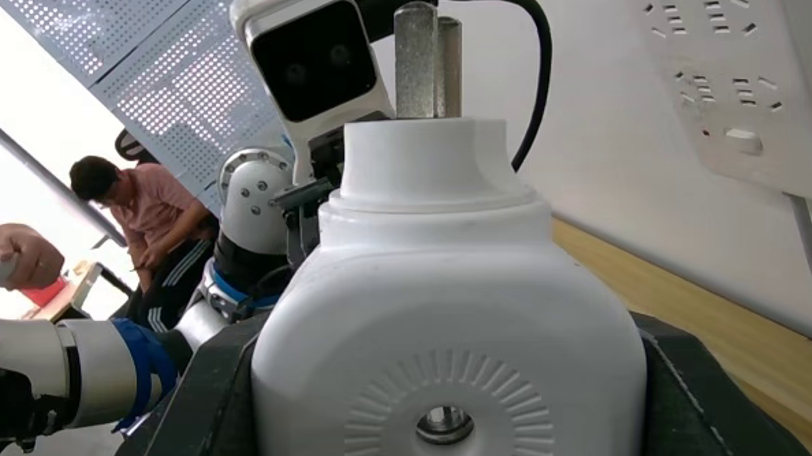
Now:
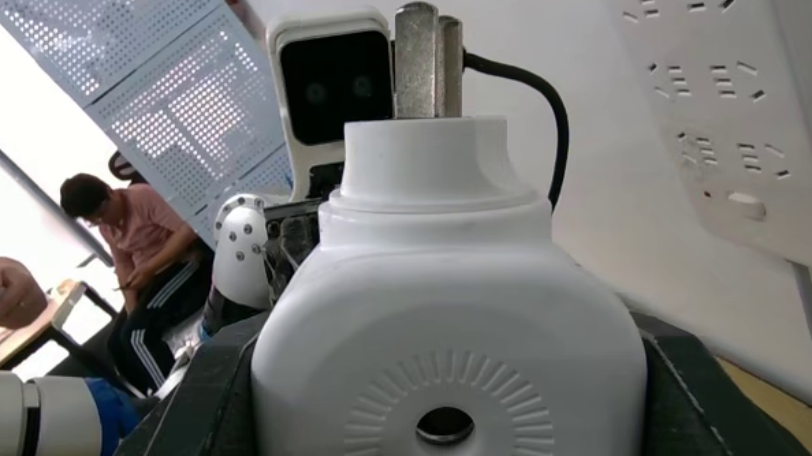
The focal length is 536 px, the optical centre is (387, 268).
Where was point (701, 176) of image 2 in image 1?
[700, 115]
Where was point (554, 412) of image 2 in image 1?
moved
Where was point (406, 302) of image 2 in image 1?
moved
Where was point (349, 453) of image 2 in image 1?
moved
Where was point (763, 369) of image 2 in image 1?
[766, 306]
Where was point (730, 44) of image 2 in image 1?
out of view
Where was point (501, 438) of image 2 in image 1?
moved
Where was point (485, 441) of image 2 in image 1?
moved
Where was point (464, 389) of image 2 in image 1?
moved
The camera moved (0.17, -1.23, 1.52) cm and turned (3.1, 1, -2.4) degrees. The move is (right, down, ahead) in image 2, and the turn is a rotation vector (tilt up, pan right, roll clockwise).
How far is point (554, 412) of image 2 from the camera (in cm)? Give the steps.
Same point in image 1: it moved, so can't triangulate
Estimated depth ~ 7.5 cm
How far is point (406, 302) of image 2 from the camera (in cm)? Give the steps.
Same point in image 1: it moved, so can't triangulate
Estimated depth ~ 7.1 cm
